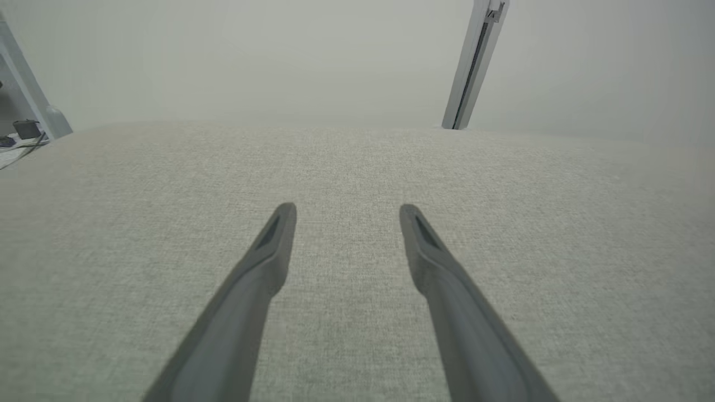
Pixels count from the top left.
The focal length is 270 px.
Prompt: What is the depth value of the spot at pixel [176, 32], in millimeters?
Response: 556mm

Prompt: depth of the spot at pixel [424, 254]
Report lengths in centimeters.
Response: 8.1cm

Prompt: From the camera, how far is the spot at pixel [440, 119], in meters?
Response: 0.660m

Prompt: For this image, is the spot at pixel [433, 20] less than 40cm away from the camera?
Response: no

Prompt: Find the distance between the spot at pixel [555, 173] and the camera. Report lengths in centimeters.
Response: 27.1cm

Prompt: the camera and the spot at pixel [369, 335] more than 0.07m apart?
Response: yes

